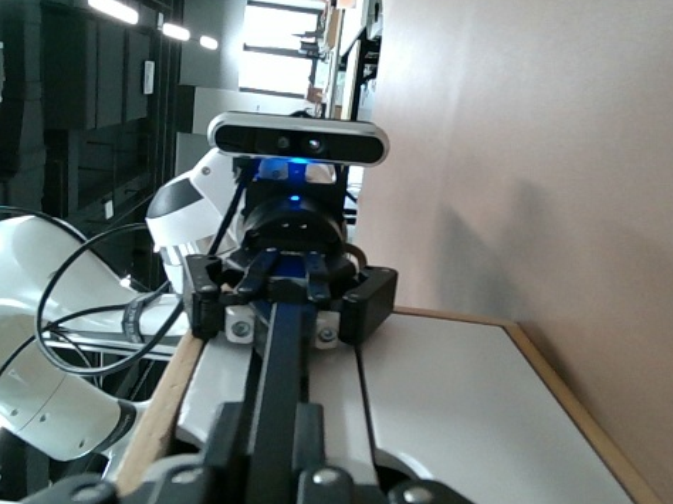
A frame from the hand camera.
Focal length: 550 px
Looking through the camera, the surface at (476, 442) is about 0.24 meters away.
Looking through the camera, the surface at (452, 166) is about 0.59 meters away.
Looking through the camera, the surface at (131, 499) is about 0.12 meters away.
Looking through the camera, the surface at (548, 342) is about 0.33 meters away.
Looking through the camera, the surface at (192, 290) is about 0.28 meters away.
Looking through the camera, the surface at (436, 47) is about 0.73 meters away.
